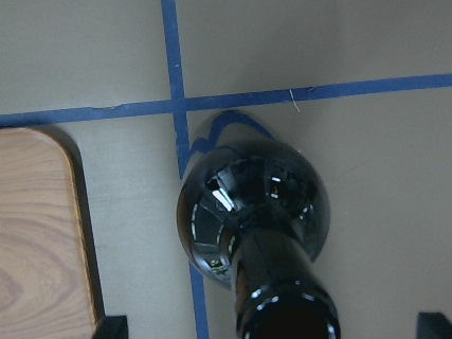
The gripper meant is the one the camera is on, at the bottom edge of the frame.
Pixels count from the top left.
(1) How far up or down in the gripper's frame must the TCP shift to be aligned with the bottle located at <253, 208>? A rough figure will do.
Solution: Go 0.03 m up.
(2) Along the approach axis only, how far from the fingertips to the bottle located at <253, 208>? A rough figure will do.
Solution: It's 0.04 m.
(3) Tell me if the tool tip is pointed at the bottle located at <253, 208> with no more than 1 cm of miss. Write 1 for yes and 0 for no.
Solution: 0
